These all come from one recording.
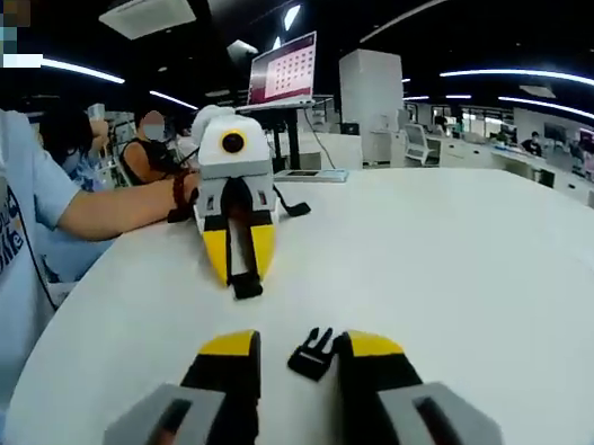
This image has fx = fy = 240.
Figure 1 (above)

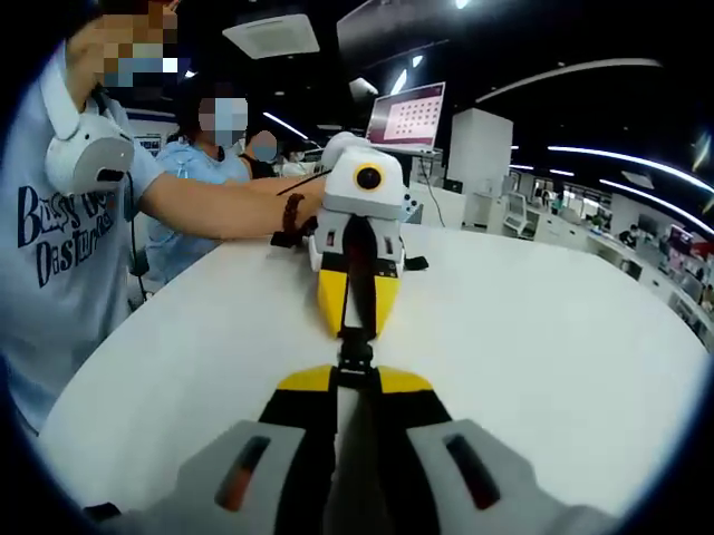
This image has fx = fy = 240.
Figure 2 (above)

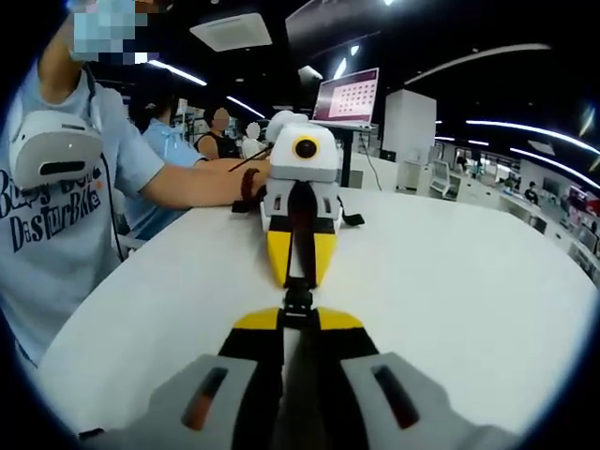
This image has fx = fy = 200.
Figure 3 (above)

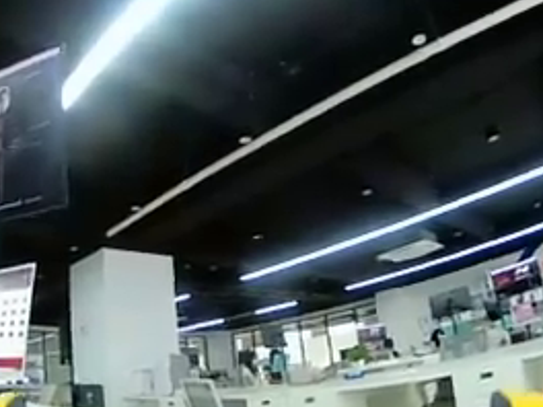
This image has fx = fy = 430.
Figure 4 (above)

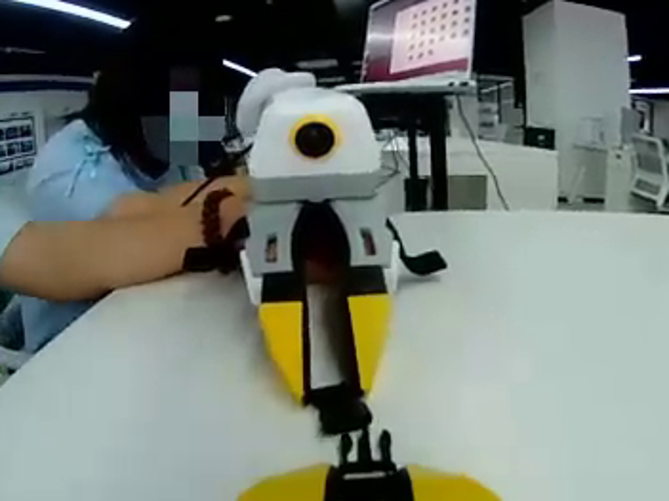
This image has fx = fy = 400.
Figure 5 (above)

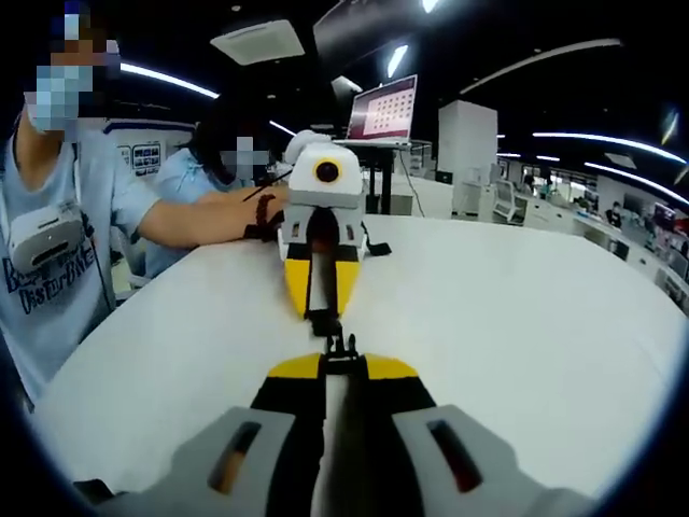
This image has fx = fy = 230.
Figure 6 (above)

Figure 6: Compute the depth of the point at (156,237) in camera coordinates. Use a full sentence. The camera sees the point at (156,237) at a depth of 11.9 in.
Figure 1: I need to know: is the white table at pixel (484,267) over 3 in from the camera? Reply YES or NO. YES
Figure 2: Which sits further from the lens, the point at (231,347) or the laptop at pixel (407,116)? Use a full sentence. Between the laptop at pixel (407,116) and the point at (231,347), the more distant from the lens is the laptop at pixel (407,116).
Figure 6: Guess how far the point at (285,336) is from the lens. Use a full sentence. The distance between the lens and the point at (285,336) is 6.0 in.
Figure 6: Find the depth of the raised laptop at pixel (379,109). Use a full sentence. From the lens, the raised laptop at pixel (379,109) is about 25.7 in away.
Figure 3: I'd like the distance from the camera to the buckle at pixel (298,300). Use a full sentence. Along the camera's viewing axis, the buckle at pixel (298,300) is 5.0 in out.
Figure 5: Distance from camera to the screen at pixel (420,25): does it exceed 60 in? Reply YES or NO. NO
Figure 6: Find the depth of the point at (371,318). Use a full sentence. The point at (371,318) has a depth from the camera of 6.9 in.
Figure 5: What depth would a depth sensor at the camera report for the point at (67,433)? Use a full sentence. The z-distance from the camera to the point at (67,433) is 5.9 in.
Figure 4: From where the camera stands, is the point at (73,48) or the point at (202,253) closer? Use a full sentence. Depth-wise, of the point at (73,48) and the point at (202,253), the nearer is the point at (73,48).
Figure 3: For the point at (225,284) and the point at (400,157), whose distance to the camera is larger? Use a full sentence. Ranking the point at (225,284) and the point at (400,157) by depth, the farther comes out as the point at (400,157).
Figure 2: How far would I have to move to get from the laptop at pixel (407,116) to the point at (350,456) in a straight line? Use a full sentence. In the real scene, the laptop at pixel (407,116) and the point at (350,456) are separated by 31.0 in, point to point.
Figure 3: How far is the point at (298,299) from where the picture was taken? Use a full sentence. The image puts the point at (298,299) at a depth of 5.0 in.
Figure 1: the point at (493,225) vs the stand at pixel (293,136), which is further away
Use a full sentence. As for the point at (493,225) and the stand at pixel (293,136), the farther away is the stand at pixel (293,136).
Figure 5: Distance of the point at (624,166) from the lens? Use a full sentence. The distance from the camera to the point at (624,166) comes out to 109.1 in.
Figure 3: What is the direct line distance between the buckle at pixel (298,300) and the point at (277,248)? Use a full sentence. The point at (277,248) lies at a distance from the buckle at pixel (298,300) of about 2.1 in.
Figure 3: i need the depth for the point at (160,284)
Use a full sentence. The depth at the point at (160,284) is 5.4 in.
